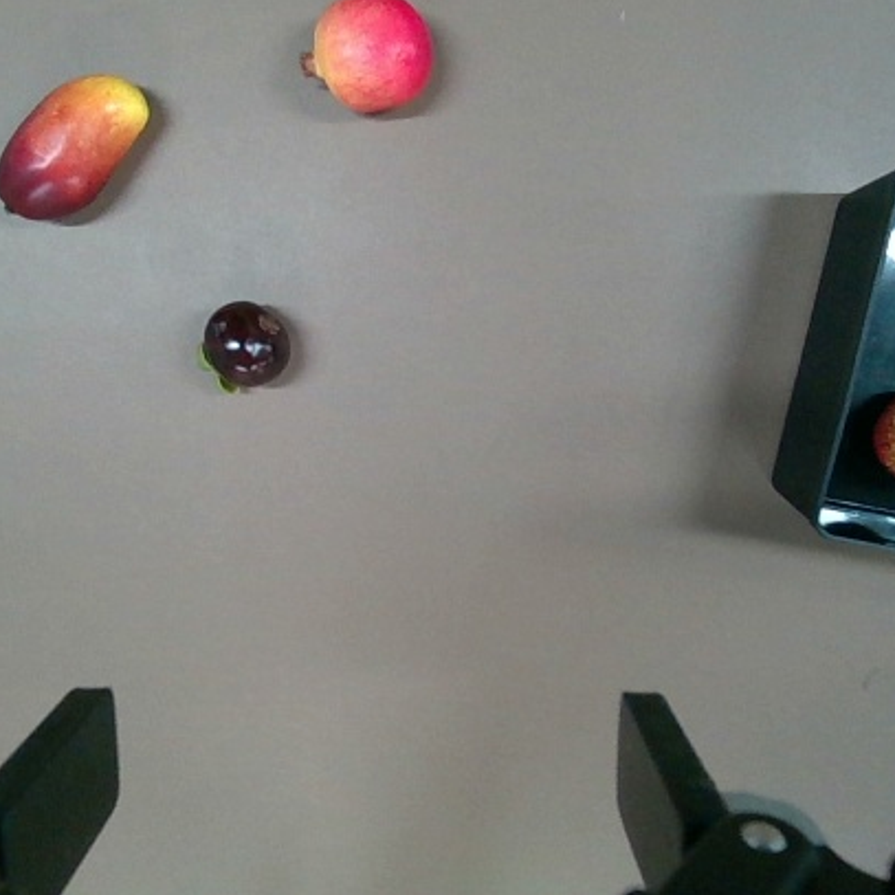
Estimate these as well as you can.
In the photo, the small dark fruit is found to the left of the gripper.
